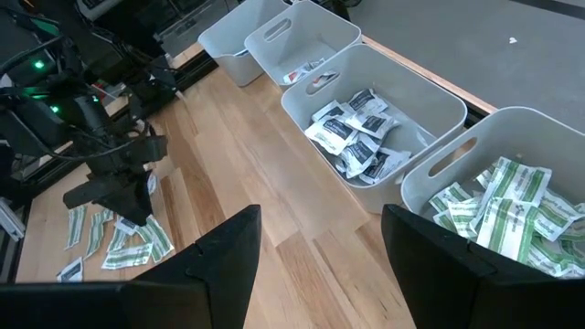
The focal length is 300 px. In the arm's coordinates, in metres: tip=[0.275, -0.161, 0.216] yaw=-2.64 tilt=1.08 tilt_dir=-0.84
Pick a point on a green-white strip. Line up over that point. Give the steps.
Green-white strip: at (505, 237)
Where the gripper would land: (406, 325)
Offset right in the image ≈ 0.094 m
Offset up in the image ≈ 0.049 m
Image right, in the arm's axes = (cos(yaw), sin(yaw)) = (cos(-2.64), sin(-2.64)) = (-0.877, -0.481)
Image up, in the arm's axes = (-sin(yaw), cos(yaw)) = (0.481, -0.877)
Move = offset right × image right + offset up × image up = 0.094 × (-0.877, -0.481) + 0.049 × (0.481, -0.877) = (-0.059, -0.088) m
Goal = tip + move = (0.275, -0.161) + (-0.059, -0.088) = (0.216, -0.249) m
Length of the move = √((-0.059)² + (-0.088)²) = 0.106 m
Lined up before the move (within 0.02 m)? 0.106 ≥ 0.02, so no
